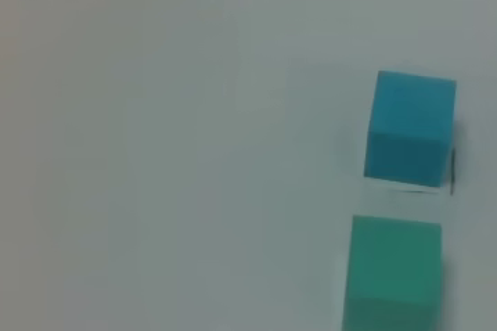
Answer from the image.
### Judging by the image, how wide do you think the blue block seen at (410,122) is in cm? Answer in JSON.
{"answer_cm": 4}

### Depth of the blue block seen at (410,122) from the viewer in cm? Answer in JSON.
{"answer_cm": 41}

### How much is the distance from the teal-green block seen at (395,277) to the blue block seen at (410,122) in cm? Answer in JSON.
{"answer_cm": 9}

